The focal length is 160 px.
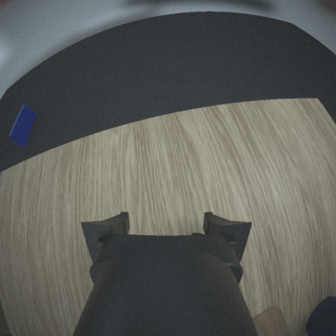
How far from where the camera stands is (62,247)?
0.17 meters

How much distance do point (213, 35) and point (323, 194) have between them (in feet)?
8.21

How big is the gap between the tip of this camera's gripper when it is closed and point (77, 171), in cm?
15.7

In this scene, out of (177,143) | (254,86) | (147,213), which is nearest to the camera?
(147,213)

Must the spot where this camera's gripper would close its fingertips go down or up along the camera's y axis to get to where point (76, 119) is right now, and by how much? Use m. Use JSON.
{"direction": "up", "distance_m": 0.496}

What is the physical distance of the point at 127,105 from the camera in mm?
1214

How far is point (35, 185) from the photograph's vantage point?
21.6cm

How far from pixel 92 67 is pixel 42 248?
7.347ft

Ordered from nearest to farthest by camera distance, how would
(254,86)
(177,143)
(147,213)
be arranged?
(147,213), (177,143), (254,86)

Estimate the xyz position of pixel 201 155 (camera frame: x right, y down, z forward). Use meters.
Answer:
(0.043, -0.016, 0.198)

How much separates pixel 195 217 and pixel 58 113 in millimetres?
1800

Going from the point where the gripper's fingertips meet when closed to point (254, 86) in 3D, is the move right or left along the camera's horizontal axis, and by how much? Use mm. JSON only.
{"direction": "right", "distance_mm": 781}

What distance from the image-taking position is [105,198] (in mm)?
191

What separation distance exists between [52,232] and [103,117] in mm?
1200

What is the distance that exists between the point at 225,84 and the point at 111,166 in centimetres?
133.1

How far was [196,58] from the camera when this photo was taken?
1.40 metres

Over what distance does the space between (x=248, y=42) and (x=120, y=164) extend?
249.8 centimetres

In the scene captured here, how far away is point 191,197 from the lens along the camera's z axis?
0.18 m

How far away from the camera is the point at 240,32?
1.72 metres

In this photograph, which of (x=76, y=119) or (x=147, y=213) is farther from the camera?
(x=76, y=119)

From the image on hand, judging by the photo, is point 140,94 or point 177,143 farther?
point 140,94

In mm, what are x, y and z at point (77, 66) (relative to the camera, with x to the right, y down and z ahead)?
(-1364, -1548, 1812)

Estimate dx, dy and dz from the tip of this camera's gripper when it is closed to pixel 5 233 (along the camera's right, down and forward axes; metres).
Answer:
(-0.326, 0.085, 0.040)

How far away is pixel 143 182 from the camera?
193 millimetres

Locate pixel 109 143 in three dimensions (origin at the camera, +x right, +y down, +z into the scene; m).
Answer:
(-0.086, -0.036, 0.225)

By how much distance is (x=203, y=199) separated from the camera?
0.18 m
